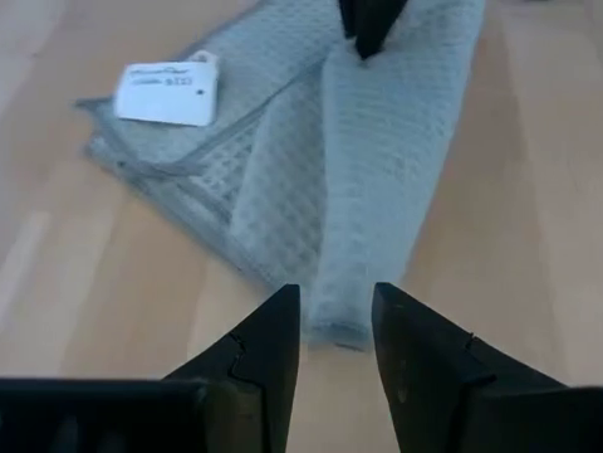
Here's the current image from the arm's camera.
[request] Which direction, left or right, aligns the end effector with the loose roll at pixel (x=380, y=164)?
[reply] Right
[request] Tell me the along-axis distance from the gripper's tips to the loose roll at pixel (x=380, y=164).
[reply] About 6.2 centimetres
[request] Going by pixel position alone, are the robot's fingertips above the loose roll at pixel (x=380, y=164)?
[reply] No
